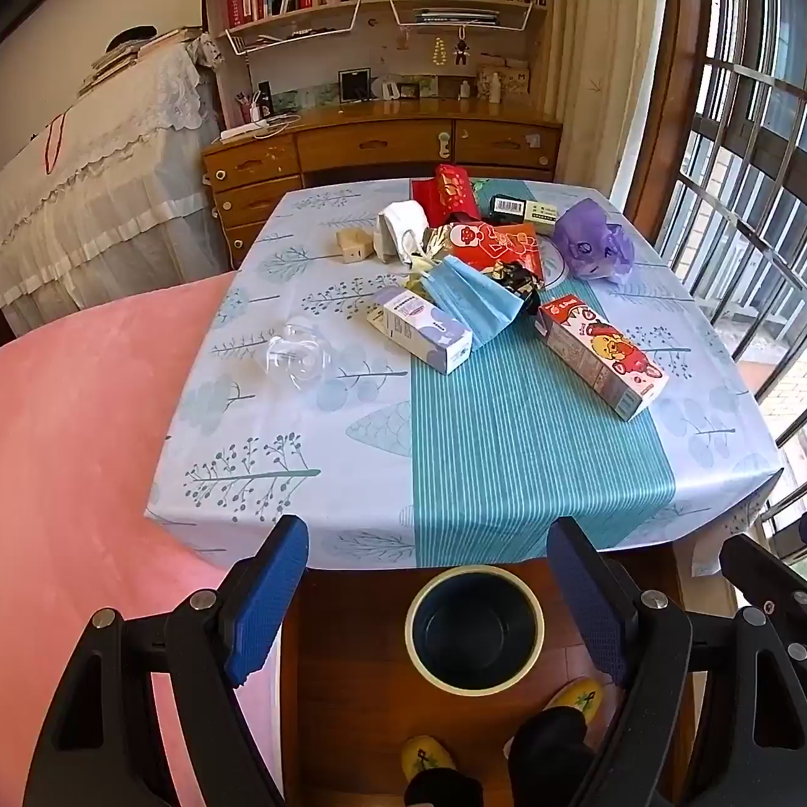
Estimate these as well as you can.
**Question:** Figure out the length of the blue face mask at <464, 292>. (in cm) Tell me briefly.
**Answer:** About 8.7 cm.

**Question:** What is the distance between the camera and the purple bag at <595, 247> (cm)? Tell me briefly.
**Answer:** Around 44.6 cm.

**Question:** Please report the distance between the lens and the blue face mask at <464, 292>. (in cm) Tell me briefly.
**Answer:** About 34.2 cm.

